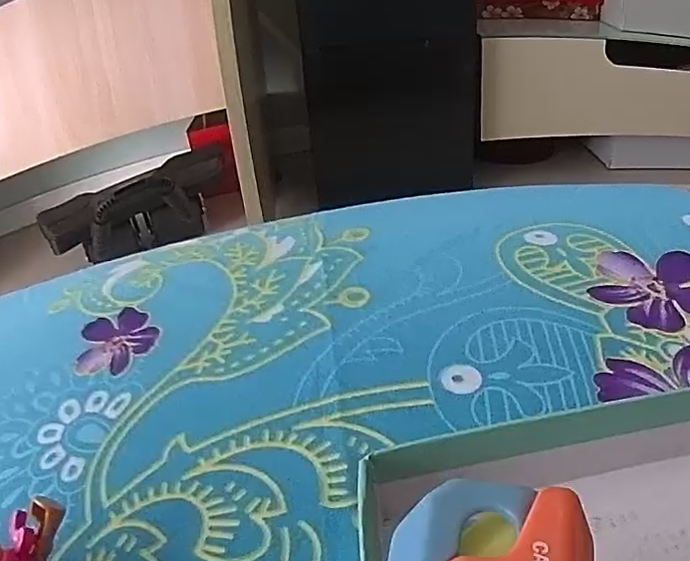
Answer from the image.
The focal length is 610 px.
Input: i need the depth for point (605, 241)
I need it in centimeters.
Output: 28.4 cm
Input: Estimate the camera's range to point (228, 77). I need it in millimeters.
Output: 834 mm
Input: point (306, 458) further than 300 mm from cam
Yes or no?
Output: no
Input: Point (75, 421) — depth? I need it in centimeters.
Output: 23.6 cm
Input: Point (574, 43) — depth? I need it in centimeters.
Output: 112.1 cm
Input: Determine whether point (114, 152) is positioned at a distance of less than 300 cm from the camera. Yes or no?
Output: yes
